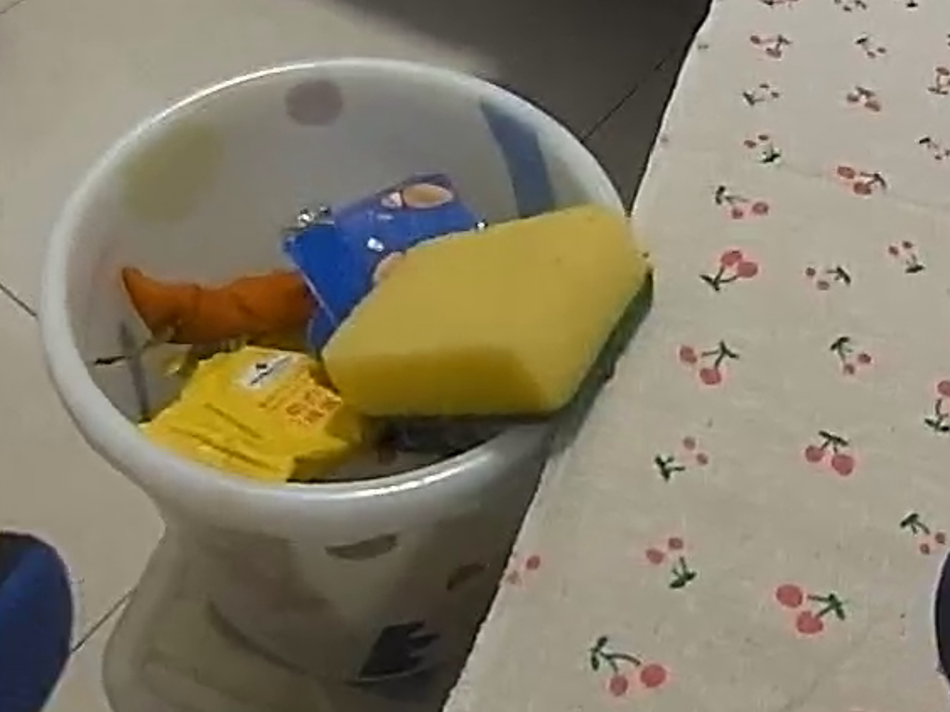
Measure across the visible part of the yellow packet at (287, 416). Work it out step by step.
True size ≈ 6.3 cm
Endpoints: (175, 402), (372, 427)
Size in pixels = √((372 − 175)² + (427 − 402)²) = 199 px
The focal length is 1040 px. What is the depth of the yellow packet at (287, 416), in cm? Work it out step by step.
Depth = focal length × true size / size in pixels = 1040 × 6.3 / 199 = 32.9 cm
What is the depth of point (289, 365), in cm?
34.4
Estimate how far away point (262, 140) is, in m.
0.380
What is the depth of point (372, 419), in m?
0.320
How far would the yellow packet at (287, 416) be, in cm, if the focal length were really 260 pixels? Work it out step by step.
Depth = focal length × true size / size in pixels = 260 × 6.3 / 199 = 8.2 cm
